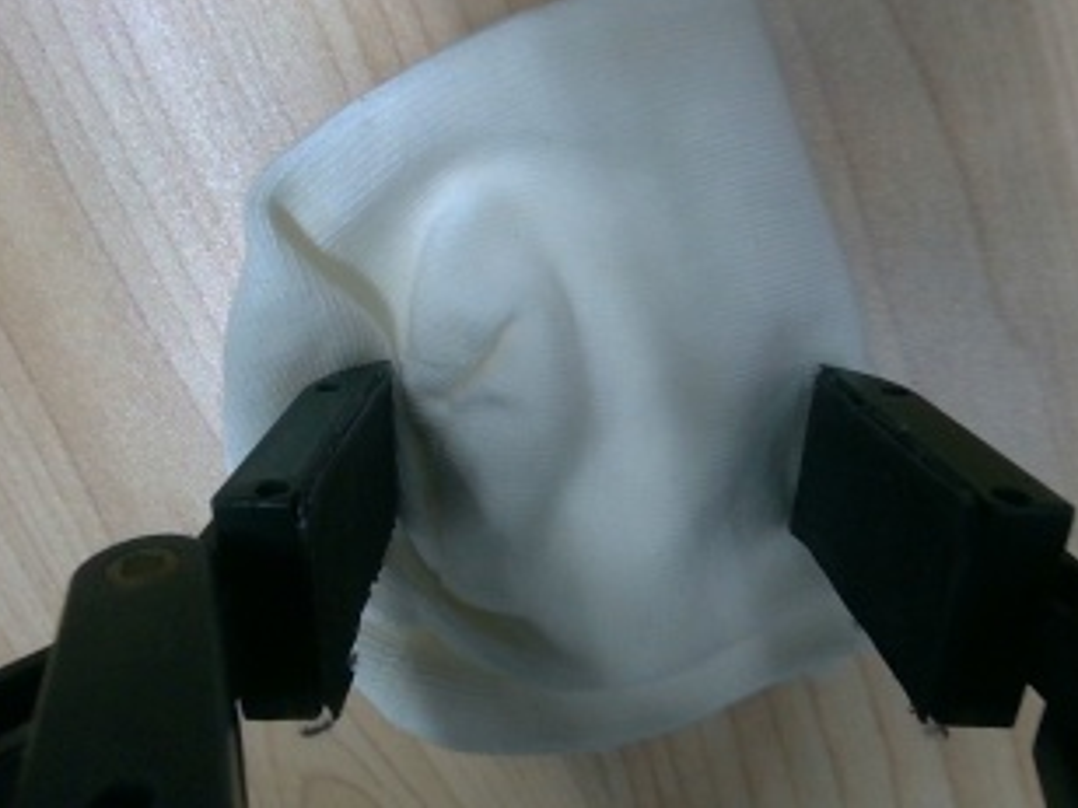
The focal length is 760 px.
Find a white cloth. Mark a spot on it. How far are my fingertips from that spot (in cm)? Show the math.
Where the fingertips would meet: pixel (583, 432), depth ≈ 11.2 cm
White cloth: pixel (554, 404), depth ≈ 9.1 cm
Forward = object depth − fingertip depth = 9.1 − 11.2 = -2.1 cm
Right of the fingertips ≈ -0.5 cm
Down from the fingertips ≈ -0.5 cm
Straight-line distance = √(forward² + right² + down²) = √((-2.1)² + (-0.5)² + (-0.5)²) = 2.2 cm
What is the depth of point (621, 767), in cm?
13.0
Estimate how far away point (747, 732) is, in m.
0.129
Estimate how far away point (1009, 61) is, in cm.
10.5
